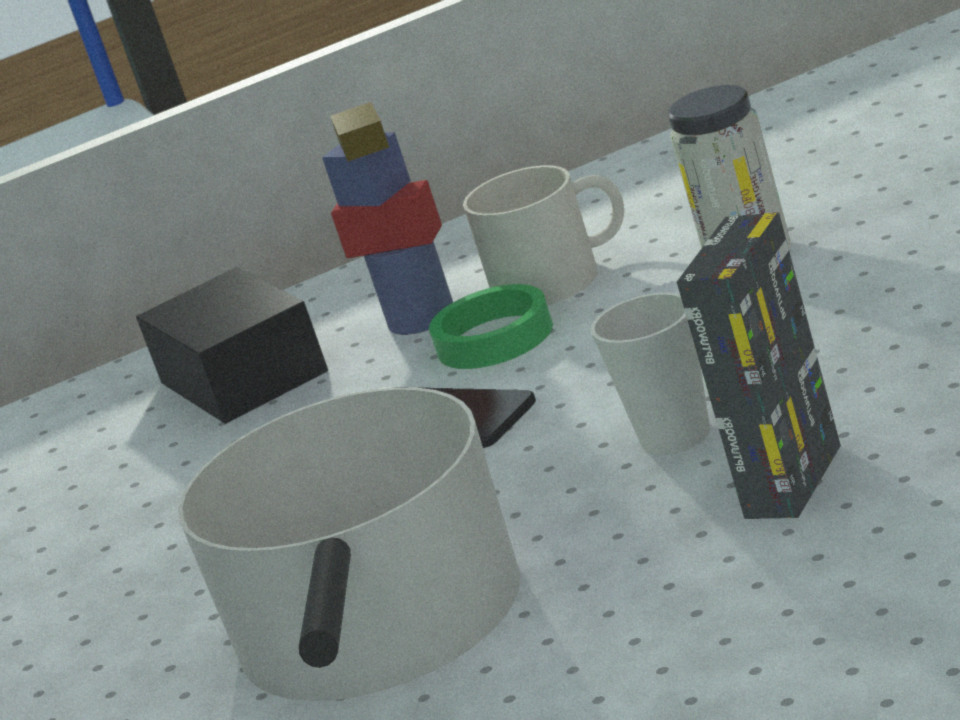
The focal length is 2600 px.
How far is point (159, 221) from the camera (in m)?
2.311
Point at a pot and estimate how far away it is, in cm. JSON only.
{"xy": [388, 563], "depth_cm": 159.3}
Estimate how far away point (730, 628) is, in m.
1.574
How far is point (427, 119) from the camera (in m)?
2.366
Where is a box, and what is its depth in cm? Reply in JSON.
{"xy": [760, 365], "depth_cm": 162.6}
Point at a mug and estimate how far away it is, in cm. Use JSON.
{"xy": [538, 229], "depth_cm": 205.8}
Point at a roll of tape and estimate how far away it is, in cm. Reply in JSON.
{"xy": [496, 340], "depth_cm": 200.3}
